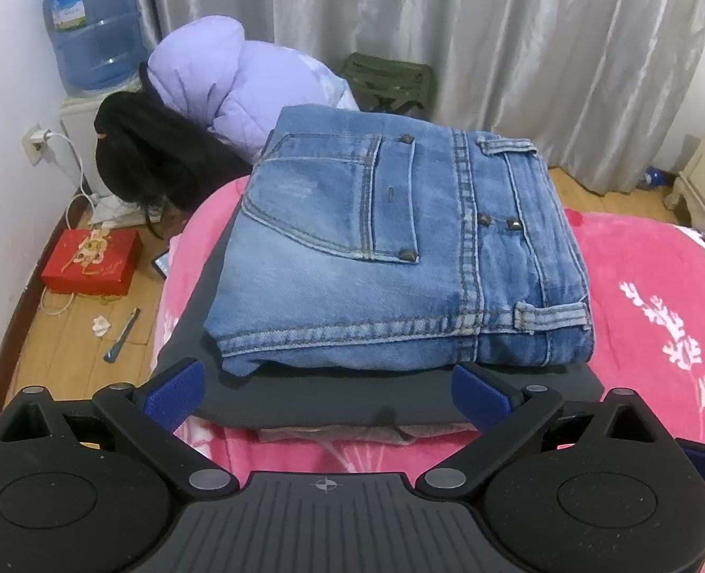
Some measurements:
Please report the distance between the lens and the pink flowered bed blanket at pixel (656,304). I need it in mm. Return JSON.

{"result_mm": 363}

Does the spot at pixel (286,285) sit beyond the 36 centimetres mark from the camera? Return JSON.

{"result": false}

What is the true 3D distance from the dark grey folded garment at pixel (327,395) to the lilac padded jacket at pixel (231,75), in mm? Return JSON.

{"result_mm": 640}

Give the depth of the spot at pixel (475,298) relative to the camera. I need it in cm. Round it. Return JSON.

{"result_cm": 20}

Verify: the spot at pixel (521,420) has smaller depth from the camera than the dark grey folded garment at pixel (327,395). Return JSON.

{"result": true}

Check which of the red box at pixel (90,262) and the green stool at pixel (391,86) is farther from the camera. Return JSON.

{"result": "green stool"}

